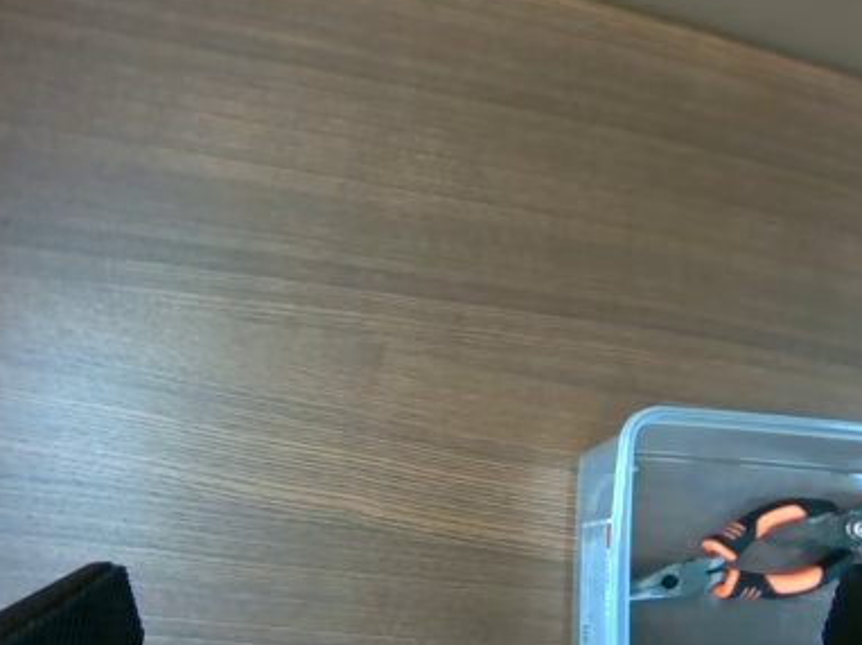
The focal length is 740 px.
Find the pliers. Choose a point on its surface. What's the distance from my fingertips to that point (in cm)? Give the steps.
Where the fingertips would meet: at (484, 599), depth ≈ 9.5 cm
Pliers: at (860, 531), depth ≈ 43.5 cm
Forward = object depth − fingertip depth = 43.5 − 9.5 = 34.0 cm
Right of the fingertips ≈ 22.1 cm
Down from the fingertips ≈ 8.0 cm
Straight-line distance = √(forward² + right² + down²) = √(34.0² + 22.1² + 8.0²) = 41.3 cm
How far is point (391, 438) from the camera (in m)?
0.415
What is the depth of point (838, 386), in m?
0.480
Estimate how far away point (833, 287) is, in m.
0.499
